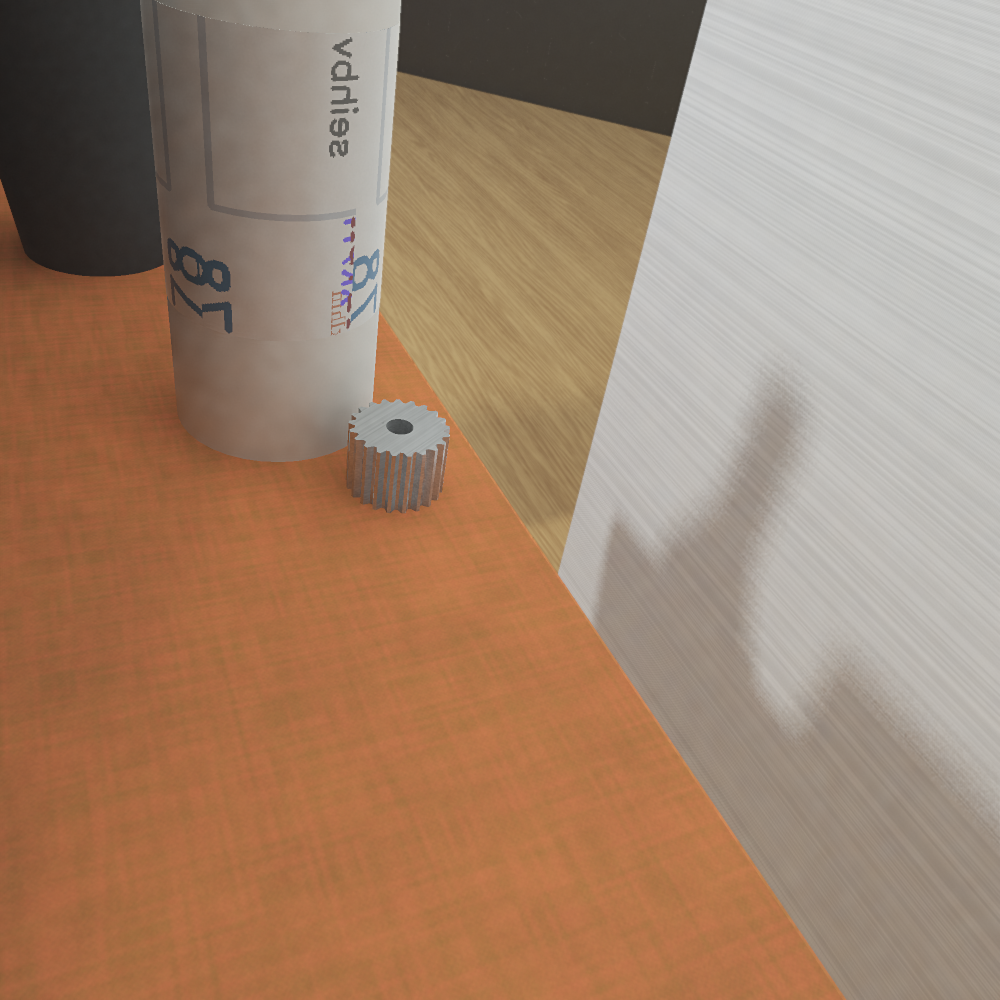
1. If you stretched a string from pixel (493, 889) straight to pixel (918, 480), how long would it be?
46 centimetres.
2. Could you tell me how far apart the gear located at (396, 455) and pixel (177, 627) really are?
7 centimetres.
3. In this picture, how far from the camera is the gear located at (396, 455)?
24 centimetres.
